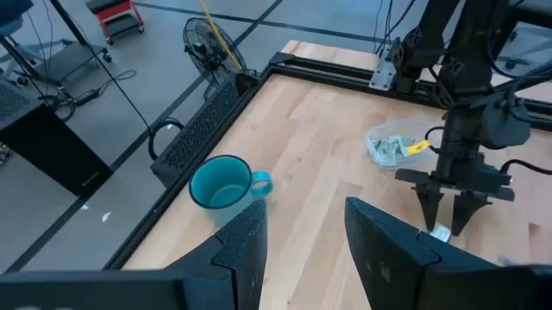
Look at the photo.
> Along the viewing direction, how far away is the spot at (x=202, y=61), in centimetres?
177.0 cm
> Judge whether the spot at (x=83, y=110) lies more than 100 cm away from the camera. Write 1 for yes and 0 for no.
1
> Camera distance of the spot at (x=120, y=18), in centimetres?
272.2 cm
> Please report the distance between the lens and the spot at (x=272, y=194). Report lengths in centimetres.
57.4 cm
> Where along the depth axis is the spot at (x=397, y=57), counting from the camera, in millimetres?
676 mm
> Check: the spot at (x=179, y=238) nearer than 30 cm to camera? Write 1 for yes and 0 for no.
0
